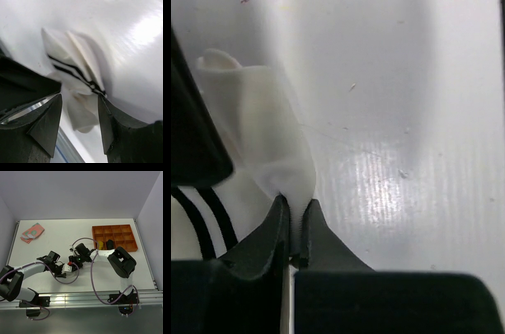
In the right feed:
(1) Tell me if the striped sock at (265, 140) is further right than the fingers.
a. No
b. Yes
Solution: a
